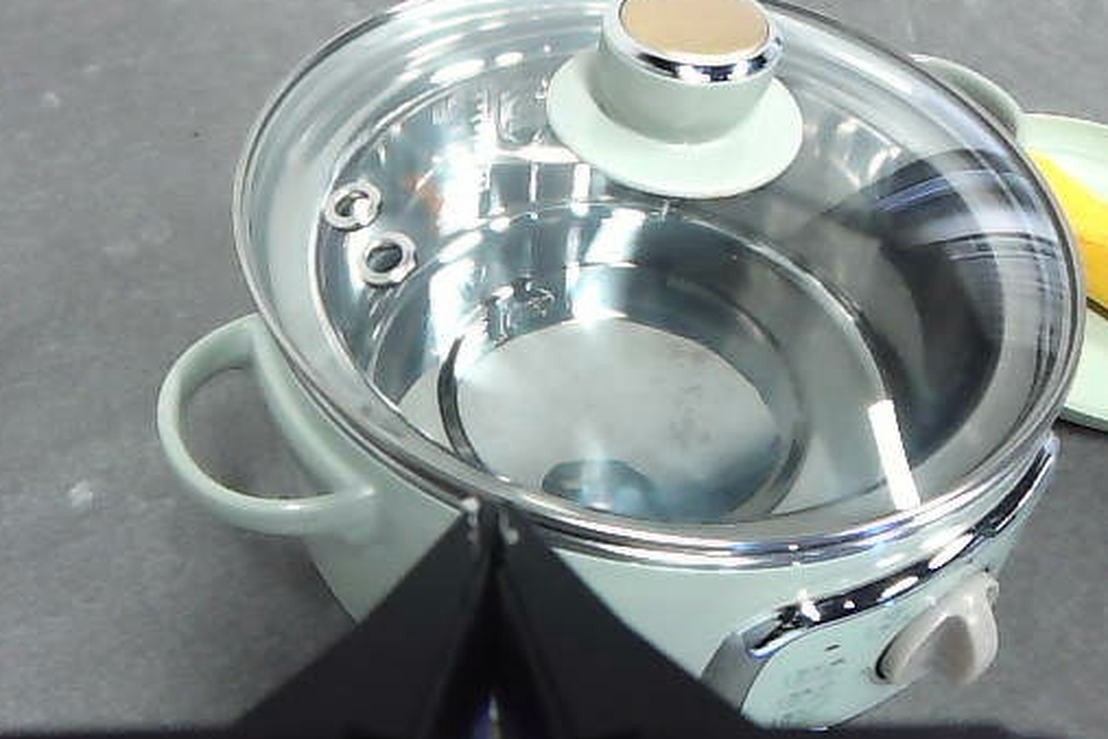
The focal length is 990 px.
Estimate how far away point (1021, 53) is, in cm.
59.0
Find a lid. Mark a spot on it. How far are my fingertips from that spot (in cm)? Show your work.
Where the fingertips would meet: at (498, 574), depth ≈ 12.3 cm
Lid: at (641, 256), depth ≈ 36.8 cm
Forward = object depth - fingertip depth = 36.8 - 12.3 = 24.5 cm
Right of the fingertips ≈ 5.5 cm
Down from the fingertips ≈ -5.9 cm
Distance = sqrt(forward^2 + right^2 + down^2) = sqrt(24.5^2 + 5.5^2 + (-5.9)^2) = 25.8 cm
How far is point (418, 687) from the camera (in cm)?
8.4
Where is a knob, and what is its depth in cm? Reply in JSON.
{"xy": [951, 639], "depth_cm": 25.9}
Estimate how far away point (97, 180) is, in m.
0.509
